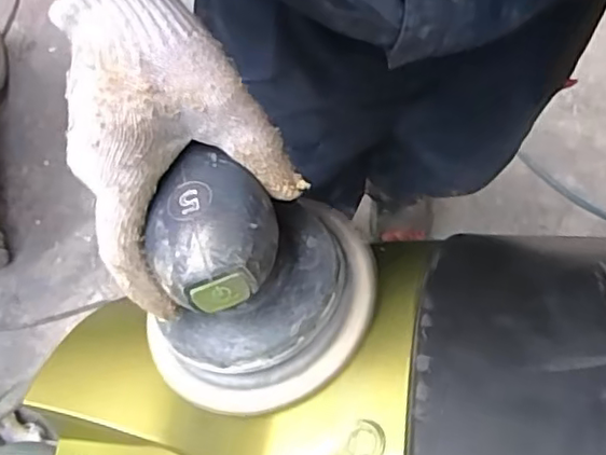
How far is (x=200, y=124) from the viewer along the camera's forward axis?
34.0cm

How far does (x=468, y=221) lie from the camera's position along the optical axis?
1.426m

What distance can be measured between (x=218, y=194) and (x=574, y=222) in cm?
120.5

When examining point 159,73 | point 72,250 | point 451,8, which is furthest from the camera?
point 72,250

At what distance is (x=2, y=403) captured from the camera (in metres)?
1.254

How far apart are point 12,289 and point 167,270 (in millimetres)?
1244

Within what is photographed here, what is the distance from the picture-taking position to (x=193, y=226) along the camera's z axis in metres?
0.328

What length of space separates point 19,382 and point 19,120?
617 mm

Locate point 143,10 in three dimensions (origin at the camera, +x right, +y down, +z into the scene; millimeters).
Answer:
(-79, -108, 333)

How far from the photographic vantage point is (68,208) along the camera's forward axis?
4.904ft

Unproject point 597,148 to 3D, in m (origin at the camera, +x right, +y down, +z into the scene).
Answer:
(0.646, -0.174, 1.437)

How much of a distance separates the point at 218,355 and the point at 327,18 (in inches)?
10.58

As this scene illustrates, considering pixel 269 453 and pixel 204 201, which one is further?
pixel 269 453

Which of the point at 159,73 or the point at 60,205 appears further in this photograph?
the point at 60,205

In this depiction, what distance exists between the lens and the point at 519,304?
1.274ft

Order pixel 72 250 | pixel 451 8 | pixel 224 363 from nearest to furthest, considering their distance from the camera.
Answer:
pixel 224 363
pixel 451 8
pixel 72 250

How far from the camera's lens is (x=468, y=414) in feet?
1.134

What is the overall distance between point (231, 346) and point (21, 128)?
137.1 cm

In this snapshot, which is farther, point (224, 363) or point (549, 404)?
point (224, 363)

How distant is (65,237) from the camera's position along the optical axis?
1478 mm

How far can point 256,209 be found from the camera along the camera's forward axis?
33.8 centimetres

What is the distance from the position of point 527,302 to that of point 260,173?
176mm

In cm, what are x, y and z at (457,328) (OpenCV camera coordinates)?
(9.0, 5.8, 38.1)
